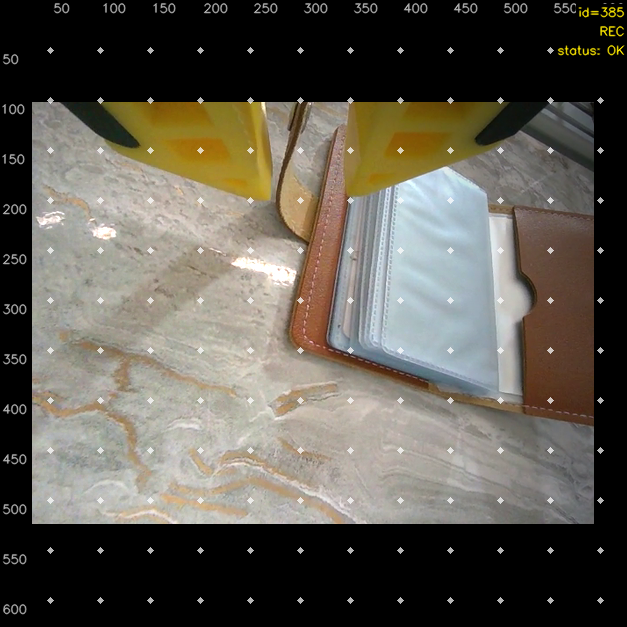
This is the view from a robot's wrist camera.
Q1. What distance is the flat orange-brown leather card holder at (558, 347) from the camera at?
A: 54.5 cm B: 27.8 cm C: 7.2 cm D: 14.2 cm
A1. D

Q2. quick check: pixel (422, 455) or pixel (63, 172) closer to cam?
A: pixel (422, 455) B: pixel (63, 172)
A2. B

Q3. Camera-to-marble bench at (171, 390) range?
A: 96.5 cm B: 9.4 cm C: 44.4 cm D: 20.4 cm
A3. B

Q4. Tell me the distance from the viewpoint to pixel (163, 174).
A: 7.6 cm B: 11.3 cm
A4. B

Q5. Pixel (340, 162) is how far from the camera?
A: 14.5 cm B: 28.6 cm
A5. A

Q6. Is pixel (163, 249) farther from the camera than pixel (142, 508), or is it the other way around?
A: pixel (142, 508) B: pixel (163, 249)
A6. B

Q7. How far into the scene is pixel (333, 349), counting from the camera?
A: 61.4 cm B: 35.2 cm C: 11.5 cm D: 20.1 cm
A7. C

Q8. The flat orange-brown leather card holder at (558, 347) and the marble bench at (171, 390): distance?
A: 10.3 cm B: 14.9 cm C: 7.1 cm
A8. B

